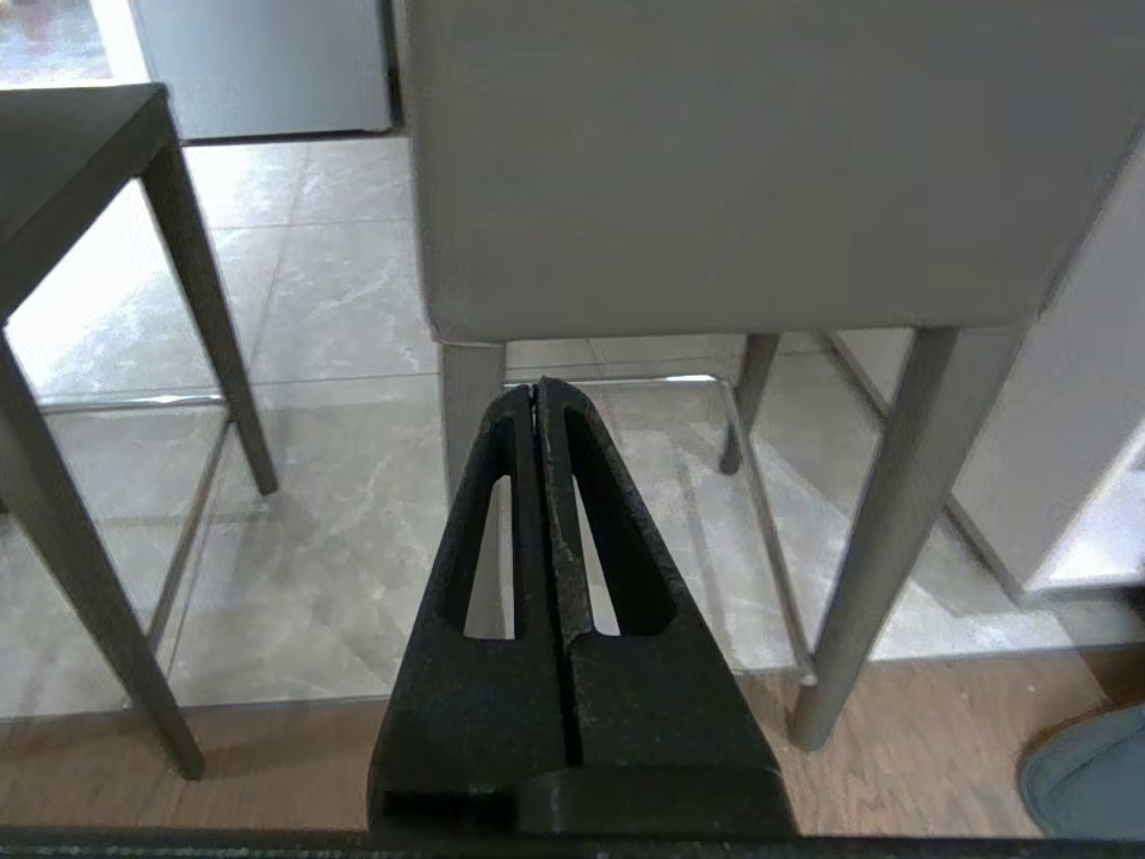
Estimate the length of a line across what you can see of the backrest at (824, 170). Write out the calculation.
True span ≈ 36.3 cm
Endpoints: (414, 170), (1118, 170)
Span in the image = 1118 - 414 = 704 px
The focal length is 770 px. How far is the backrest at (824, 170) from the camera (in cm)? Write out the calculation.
Distance = focal length · true span / span in the image = 770 · 36.3 / 704 = 39.7 cm
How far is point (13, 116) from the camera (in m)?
0.661
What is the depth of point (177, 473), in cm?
114.1
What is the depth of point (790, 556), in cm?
99.0
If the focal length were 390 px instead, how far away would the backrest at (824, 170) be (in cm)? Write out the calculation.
Distance = focal length · true span / span in the image = 390 · 36.3 / 704 = 20.1 cm
